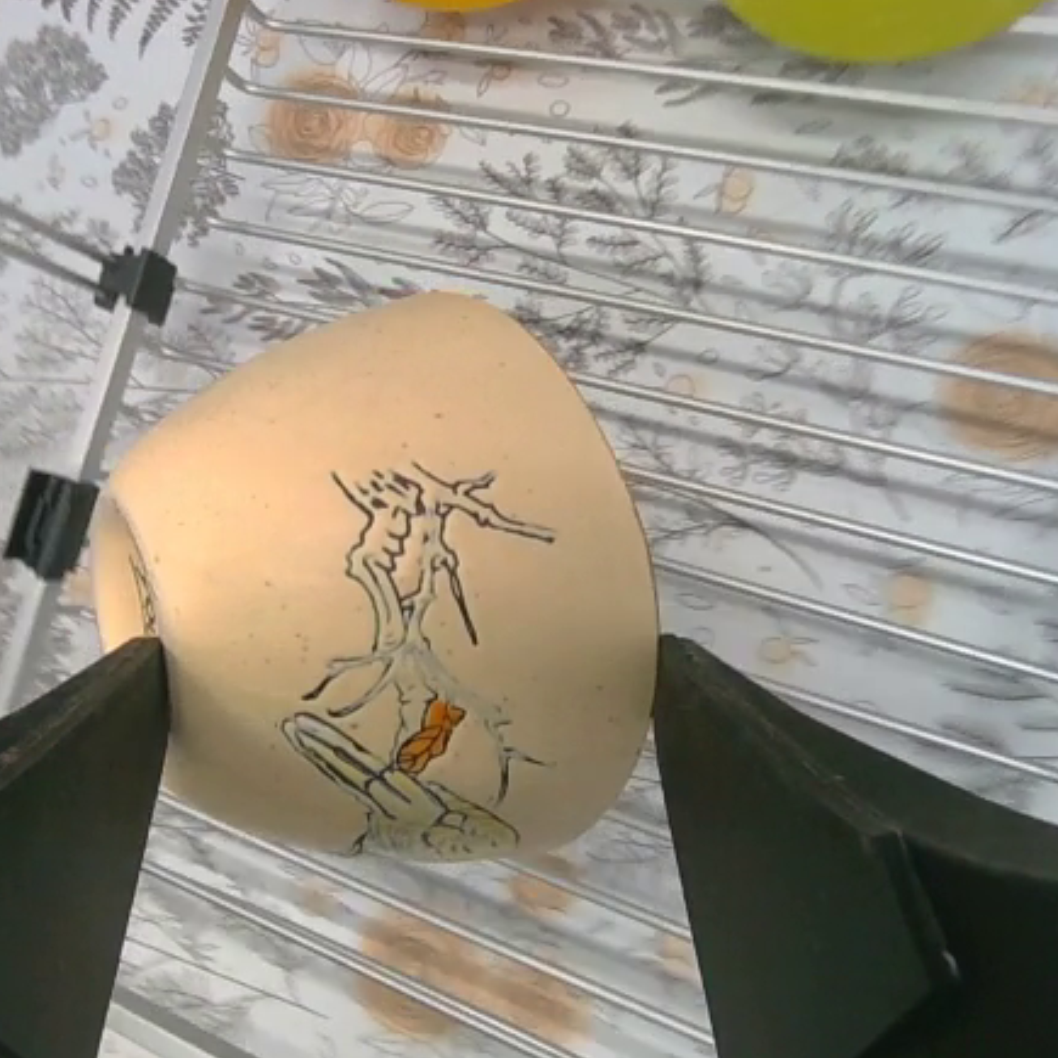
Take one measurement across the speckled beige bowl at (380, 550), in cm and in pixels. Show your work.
True size ≈ 9.3 cm
Opposite edges: (271, 352), (492, 855)
Size in the image = √((492 − 271)² + (855 − 352)²) = 549 px
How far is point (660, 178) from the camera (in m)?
0.322
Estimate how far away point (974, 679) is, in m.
0.280
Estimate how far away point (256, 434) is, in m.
0.156
